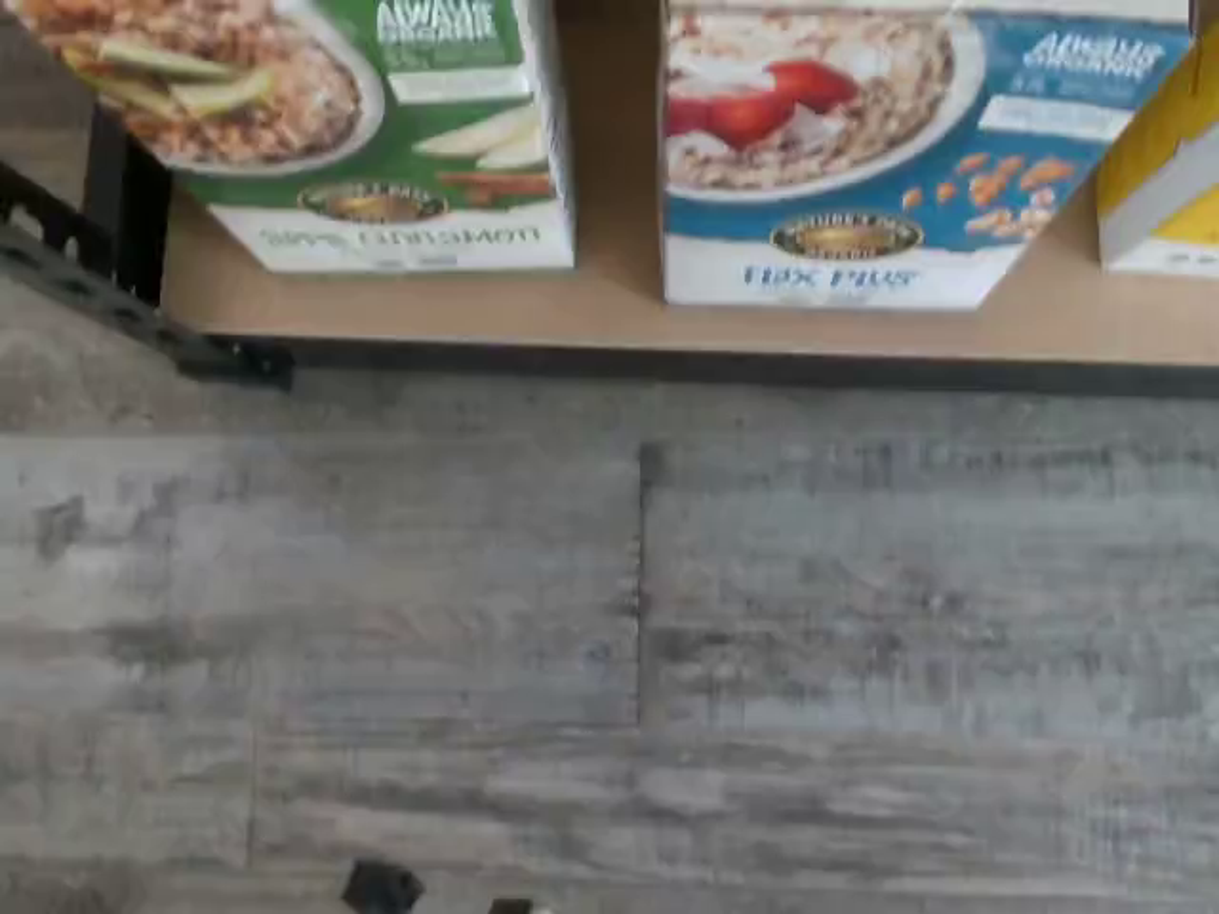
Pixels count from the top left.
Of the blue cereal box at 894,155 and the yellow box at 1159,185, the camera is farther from the yellow box.
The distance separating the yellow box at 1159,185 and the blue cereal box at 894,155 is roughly 13.7 centimetres.
